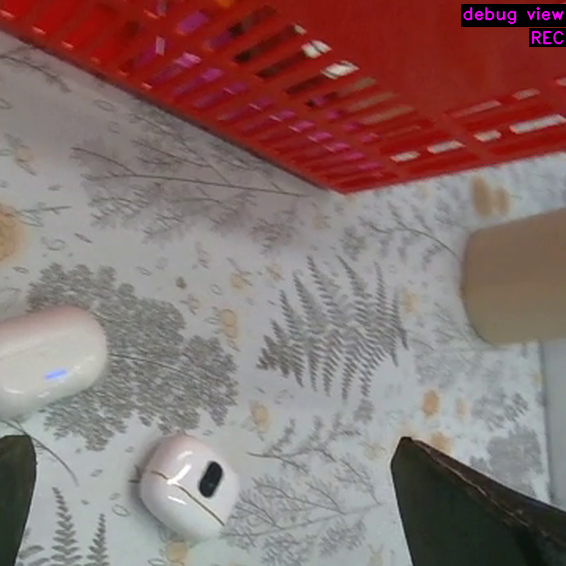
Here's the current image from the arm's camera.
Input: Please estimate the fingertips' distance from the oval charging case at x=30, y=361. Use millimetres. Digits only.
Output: 133
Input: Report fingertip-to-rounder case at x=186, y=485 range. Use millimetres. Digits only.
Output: 158
